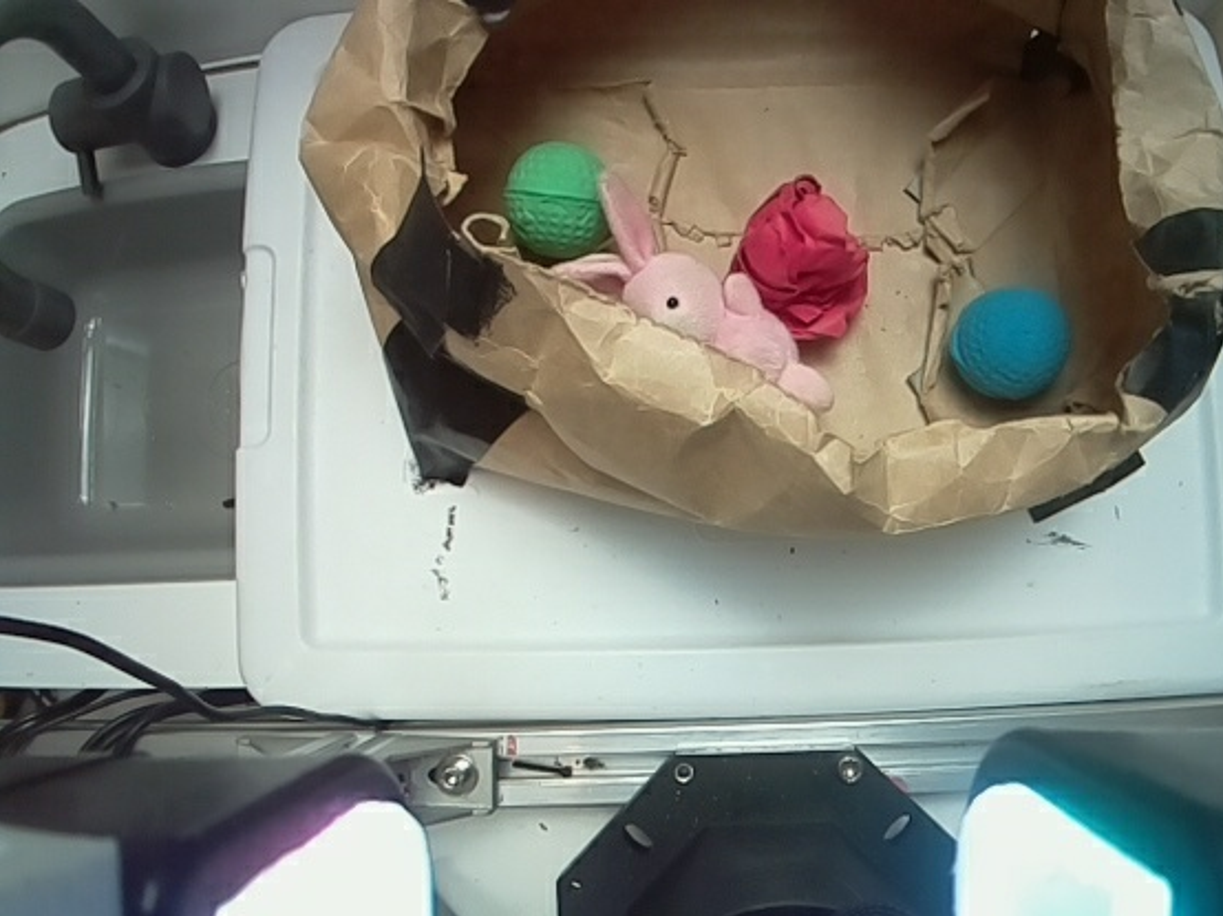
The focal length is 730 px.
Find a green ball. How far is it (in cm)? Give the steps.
Pixel: (559, 199)
Edge pixels: (548, 141), (560, 262)
Size in pixels = sqrt((560 - 548)**2 + (262 - 141)**2) = 122 px
Real size ~ 4.3 cm
Depth = focal length * real size / size in pixels = 730 * 4.3 / 122 = 25.7 cm
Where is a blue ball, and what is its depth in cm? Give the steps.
Pixel: (1014, 345)
Edge pixels: (950, 344), (1069, 344)
Size in pixels = 1069 - 950 = 119 px
Real size ~ 4.1 cm
Depth = focal length * real size / size in pixels = 730 * 4.1 / 119 = 25.2 cm
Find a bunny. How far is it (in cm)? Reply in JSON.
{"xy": [698, 296], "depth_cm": 24.9}
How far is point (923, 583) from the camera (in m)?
0.283
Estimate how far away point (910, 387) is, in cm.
28.9
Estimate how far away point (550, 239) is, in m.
0.268
